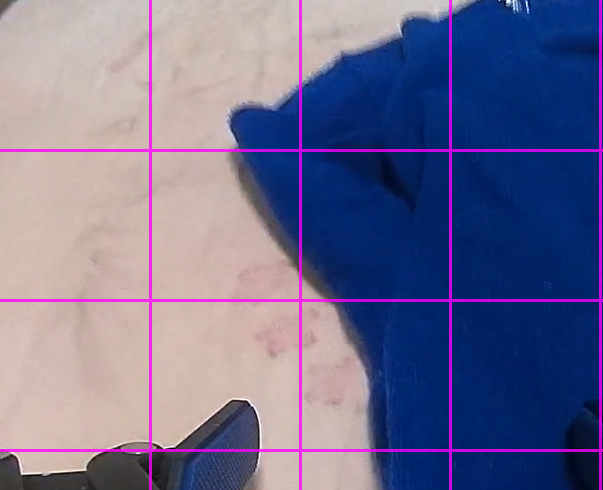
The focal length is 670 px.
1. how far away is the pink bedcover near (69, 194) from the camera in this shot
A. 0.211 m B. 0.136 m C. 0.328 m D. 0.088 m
C.
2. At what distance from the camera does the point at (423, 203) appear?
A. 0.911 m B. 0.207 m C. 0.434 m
B.
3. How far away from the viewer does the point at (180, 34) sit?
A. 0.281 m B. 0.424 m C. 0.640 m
B.
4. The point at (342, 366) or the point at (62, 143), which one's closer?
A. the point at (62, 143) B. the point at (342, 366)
B.
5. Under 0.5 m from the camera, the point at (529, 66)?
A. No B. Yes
B.
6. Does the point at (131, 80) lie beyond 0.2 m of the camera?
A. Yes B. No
A.
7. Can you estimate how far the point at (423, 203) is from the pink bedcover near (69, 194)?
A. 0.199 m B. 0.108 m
A.
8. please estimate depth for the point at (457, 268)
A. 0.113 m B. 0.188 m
B.
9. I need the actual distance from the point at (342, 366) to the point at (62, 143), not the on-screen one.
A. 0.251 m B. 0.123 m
A.
